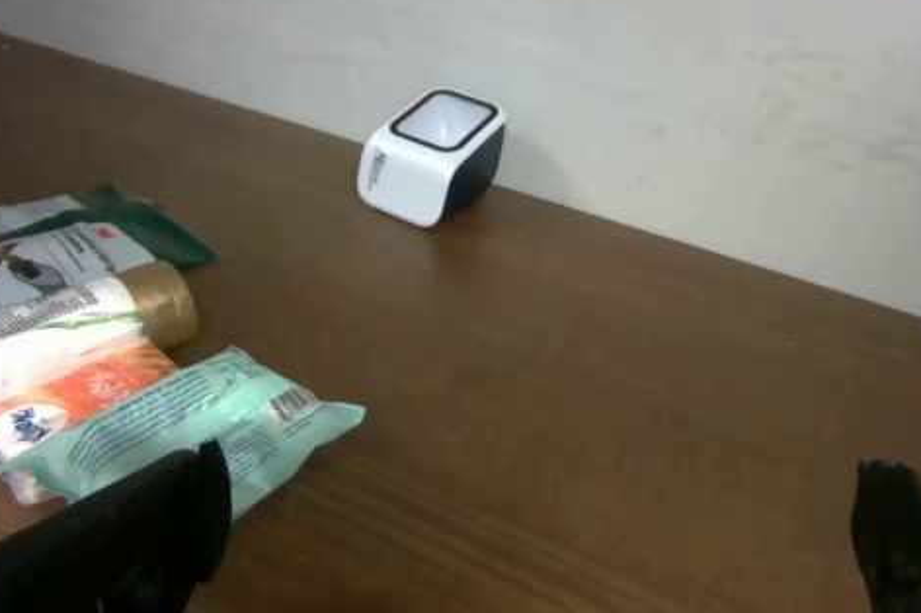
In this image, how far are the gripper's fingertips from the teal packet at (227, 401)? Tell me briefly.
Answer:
Looks like 9.2 in.
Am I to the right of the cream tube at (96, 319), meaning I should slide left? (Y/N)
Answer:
Y
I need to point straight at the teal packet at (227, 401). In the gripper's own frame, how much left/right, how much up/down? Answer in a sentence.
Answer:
Move the gripper 5.4 in to the left and 4.1 in down.
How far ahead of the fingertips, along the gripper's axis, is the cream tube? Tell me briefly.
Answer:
Close to 7.6 in.
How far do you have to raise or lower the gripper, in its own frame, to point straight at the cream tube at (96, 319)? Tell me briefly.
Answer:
It's 3.3 in down.
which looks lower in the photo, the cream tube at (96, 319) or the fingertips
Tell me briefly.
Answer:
The fingertips are lower in the photo.
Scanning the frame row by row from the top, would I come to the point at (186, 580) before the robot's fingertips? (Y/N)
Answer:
N.
